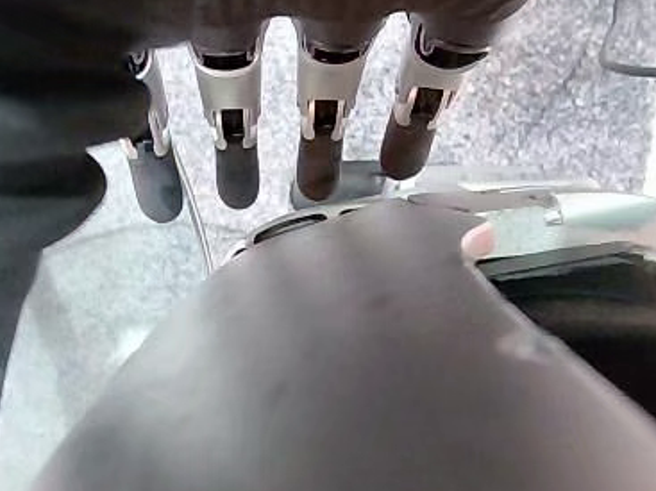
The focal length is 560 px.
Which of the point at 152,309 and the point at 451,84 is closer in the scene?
the point at 451,84

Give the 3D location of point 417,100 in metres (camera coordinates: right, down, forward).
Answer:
(0.020, -0.033, 0.142)

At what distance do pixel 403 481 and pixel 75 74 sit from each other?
0.06m

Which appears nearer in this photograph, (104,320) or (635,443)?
(635,443)

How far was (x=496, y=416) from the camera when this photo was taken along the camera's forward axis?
0.250 feet

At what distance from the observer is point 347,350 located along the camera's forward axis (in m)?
0.09

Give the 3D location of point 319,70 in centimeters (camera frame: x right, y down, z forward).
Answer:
(-0.3, -4.1, 14.3)

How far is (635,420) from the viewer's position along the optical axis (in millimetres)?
83

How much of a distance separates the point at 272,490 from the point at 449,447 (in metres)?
0.02

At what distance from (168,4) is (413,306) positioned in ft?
0.22

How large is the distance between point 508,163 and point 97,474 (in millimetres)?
628

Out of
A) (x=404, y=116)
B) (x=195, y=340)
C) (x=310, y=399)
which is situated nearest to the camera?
(x=310, y=399)

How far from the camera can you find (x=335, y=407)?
0.08m

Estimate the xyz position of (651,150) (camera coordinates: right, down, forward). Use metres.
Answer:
(0.332, -0.093, 0.660)

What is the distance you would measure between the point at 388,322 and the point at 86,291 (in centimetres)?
61.8

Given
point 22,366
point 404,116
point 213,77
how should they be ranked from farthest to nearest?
point 22,366, point 404,116, point 213,77

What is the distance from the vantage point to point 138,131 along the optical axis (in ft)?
0.22

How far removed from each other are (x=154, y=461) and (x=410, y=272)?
0.226ft

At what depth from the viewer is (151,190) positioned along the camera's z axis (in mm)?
161

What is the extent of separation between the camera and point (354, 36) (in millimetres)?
126

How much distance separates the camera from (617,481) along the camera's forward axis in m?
0.07

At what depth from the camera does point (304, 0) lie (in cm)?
8.1
